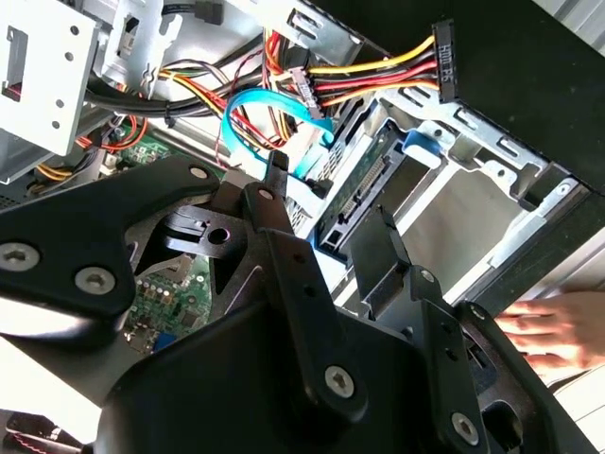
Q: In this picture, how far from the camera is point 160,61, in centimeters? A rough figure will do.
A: About 24 centimeters
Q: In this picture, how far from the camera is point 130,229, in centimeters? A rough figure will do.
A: About 8 centimeters
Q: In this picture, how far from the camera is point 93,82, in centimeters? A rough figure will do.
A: About 20 centimeters
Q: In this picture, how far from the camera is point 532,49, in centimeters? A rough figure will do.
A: About 12 centimeters
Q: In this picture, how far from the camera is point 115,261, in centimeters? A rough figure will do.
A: About 7 centimeters
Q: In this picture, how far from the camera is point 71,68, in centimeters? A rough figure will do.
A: About 14 centimeters
